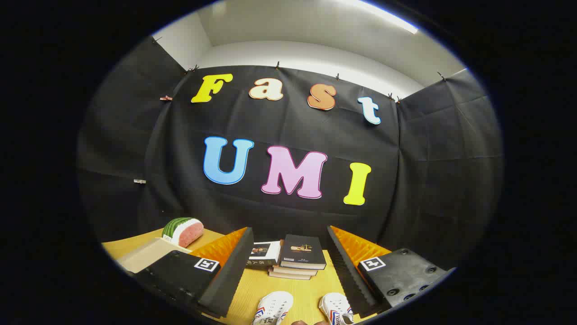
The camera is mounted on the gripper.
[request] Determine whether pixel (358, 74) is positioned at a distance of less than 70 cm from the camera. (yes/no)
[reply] no
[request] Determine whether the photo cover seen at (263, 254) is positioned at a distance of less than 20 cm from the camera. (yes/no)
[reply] no
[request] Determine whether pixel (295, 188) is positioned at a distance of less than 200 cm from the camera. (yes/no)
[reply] yes
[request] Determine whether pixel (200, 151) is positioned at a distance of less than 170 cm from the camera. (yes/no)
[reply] yes
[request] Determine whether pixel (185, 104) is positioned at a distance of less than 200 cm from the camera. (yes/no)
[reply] yes
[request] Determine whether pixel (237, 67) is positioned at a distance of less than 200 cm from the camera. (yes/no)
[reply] yes
